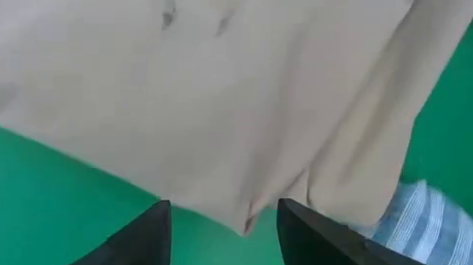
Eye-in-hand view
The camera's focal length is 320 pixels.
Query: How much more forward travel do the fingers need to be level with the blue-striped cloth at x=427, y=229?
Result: Approximately 5.6 centimeters.
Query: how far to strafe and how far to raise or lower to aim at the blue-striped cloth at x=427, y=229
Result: Go 12.2 centimeters to the right and 3.8 centimeters down.
